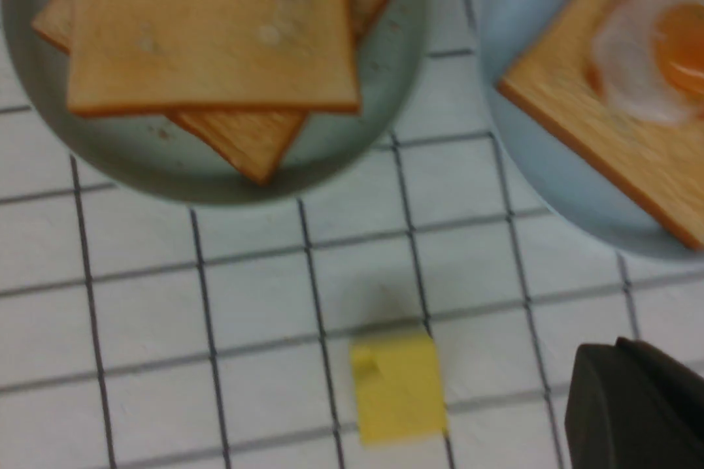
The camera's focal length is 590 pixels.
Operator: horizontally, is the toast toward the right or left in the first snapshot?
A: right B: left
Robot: A: right
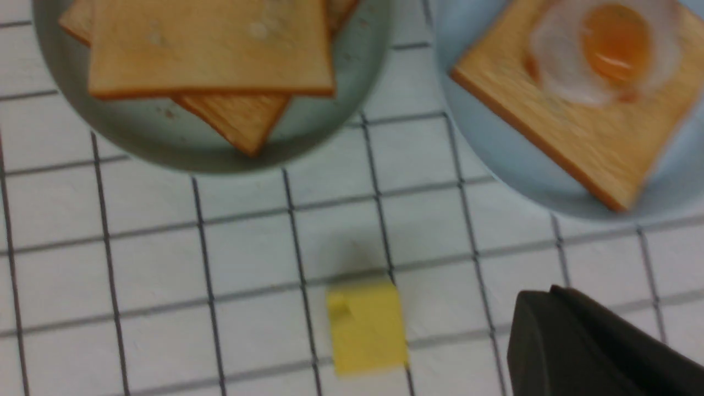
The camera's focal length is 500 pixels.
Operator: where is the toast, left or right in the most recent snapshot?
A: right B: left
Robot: A: right
